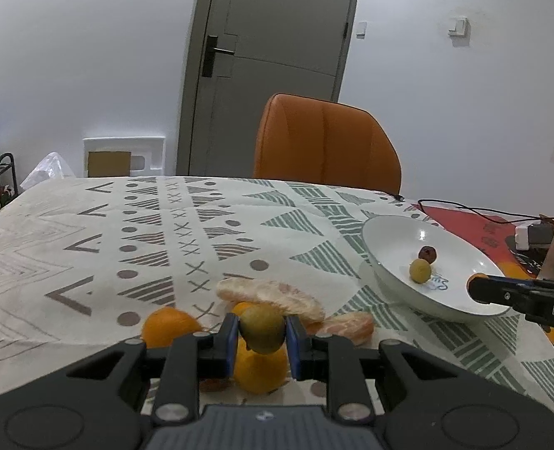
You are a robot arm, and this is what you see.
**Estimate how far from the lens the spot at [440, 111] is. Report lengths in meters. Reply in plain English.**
Approximately 1.03 metres.

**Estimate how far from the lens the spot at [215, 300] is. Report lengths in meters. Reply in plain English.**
Approximately 0.25 metres.

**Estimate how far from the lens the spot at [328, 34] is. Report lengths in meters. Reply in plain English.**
Approximately 1.53 metres.

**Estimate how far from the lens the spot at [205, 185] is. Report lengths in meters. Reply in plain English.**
Approximately 0.48 metres.

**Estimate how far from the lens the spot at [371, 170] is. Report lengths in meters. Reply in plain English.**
Approximately 0.88 metres.

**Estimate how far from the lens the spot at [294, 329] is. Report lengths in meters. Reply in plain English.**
Approximately 0.12 metres.

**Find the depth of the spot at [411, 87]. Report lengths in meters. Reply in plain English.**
Around 1.17 metres.

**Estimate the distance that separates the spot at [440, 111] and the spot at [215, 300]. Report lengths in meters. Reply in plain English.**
My estimate is 1.16 metres.

